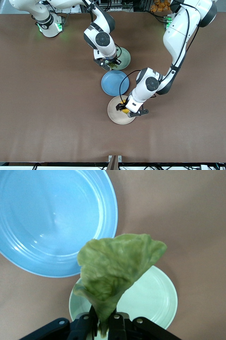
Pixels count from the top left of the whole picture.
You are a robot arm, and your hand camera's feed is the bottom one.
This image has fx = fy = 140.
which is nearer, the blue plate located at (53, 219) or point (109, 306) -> Point (109, 306) is in front.
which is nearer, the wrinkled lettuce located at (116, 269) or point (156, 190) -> The wrinkled lettuce located at (116, 269) is in front.
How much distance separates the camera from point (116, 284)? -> 12.4 centimetres.
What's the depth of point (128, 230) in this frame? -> Somewhere near 22.9 centimetres.
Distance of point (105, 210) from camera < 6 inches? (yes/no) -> No
